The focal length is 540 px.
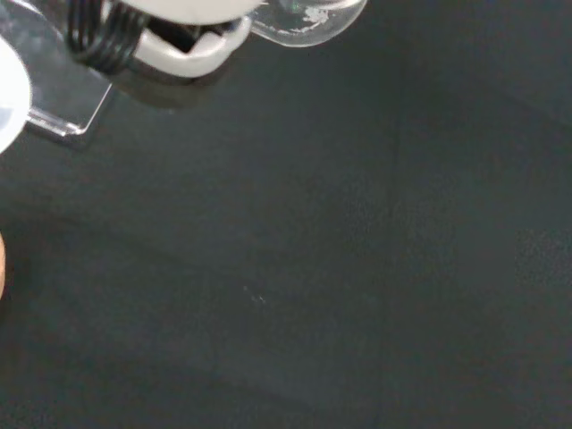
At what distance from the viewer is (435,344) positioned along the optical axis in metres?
0.423

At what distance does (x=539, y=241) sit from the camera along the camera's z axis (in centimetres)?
53.6

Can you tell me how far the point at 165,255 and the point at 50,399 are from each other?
0.356ft

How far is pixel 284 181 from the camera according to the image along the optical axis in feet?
1.419

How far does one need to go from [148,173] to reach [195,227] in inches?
1.97

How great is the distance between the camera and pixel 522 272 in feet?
1.655

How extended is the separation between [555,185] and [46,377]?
1.721 feet

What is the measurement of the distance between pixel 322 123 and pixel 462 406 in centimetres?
25.4

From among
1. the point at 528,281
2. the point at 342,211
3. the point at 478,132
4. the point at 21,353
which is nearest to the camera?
the point at 21,353

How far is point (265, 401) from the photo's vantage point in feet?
1.130

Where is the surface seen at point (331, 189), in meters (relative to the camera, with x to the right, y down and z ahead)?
(0.035, -0.022, 0.449)

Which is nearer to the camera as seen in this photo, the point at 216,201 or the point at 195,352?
the point at 195,352

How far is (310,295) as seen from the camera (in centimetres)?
39.4

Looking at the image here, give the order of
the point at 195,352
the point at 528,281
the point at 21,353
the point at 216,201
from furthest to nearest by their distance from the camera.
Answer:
the point at 528,281, the point at 216,201, the point at 195,352, the point at 21,353

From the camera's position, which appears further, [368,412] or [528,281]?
[528,281]

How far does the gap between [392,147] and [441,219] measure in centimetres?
7.9

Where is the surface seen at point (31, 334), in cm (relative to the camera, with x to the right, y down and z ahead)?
(-14.2, 6.6, 30.5)

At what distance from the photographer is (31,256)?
32.4 centimetres

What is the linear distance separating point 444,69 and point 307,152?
0.780ft

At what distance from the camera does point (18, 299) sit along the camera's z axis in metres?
0.310

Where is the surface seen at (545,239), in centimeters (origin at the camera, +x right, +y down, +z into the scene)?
(25.2, 2.4, 54.0)

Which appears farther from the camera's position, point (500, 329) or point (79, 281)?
point (500, 329)

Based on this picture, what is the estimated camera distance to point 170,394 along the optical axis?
322 mm
